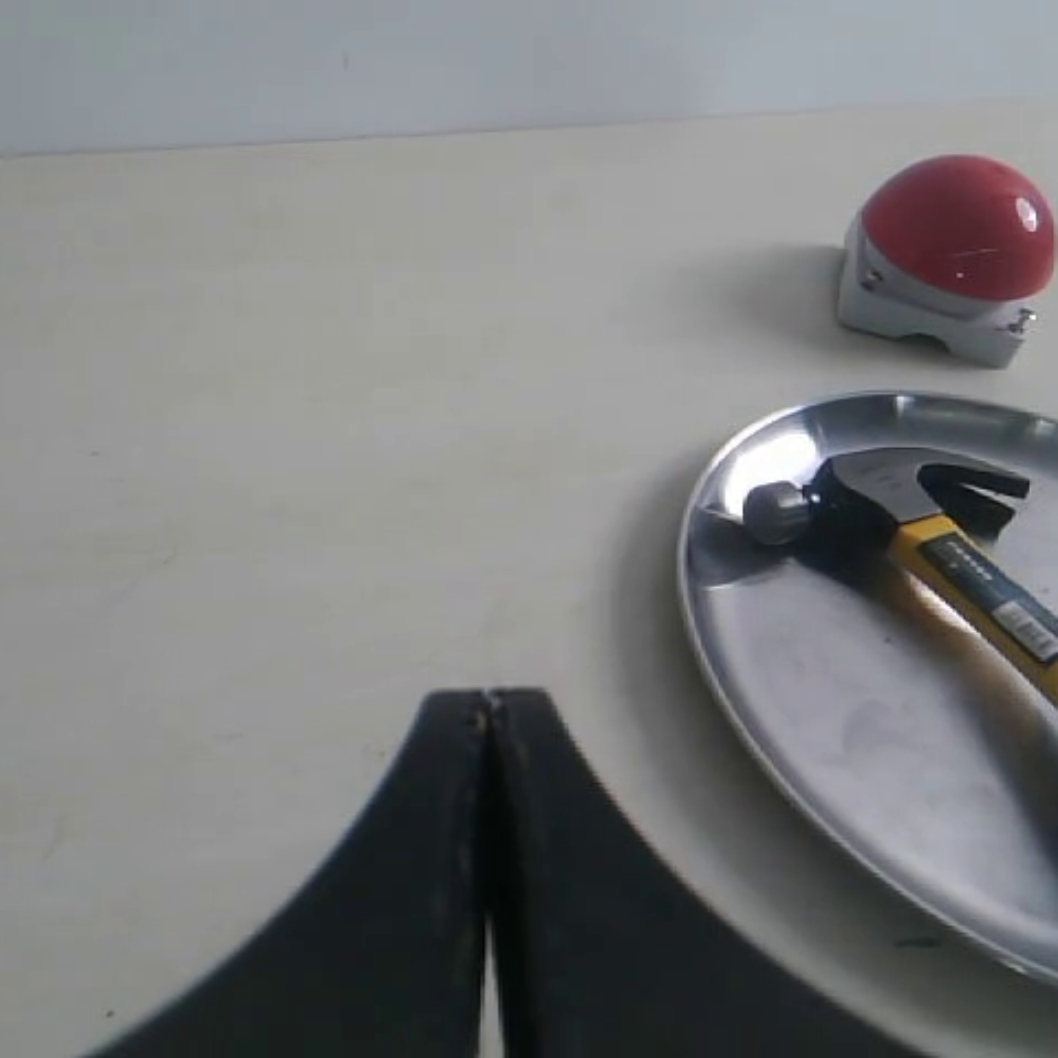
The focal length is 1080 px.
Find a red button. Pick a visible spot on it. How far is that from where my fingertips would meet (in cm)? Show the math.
Where the fingertips would meet: at (491, 769), depth ~ 12.0 cm
Red button: at (962, 221), depth ~ 51.0 cm
Forward = object depth - fingertip depth = 51.0 - 12.0 = 39.0 cm
Right of the fingertips ~ 22.5 cm
Down from the fingertips ~ -15.2 cm
Total distance = sqrt(forward**2 + right**2 + down**2) = sqrt(39.0**2 + 22.5**2 + (-15.2)**2) = 47.5 cm
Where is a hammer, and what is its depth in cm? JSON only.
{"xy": [893, 501], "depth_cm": 40.1}
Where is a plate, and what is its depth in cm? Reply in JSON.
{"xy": [880, 715], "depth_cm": 36.4}
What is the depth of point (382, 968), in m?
0.067
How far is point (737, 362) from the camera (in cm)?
50.5
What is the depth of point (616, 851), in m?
0.083
